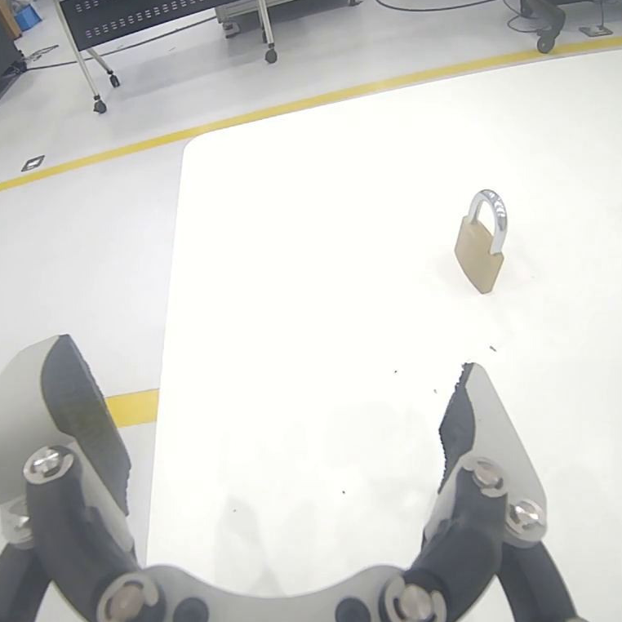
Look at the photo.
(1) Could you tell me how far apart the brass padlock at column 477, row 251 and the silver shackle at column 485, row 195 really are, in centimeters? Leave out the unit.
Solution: 3.8
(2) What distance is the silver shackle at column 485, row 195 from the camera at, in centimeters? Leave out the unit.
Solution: 23.6
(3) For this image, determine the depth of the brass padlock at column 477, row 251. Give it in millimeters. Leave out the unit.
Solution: 259
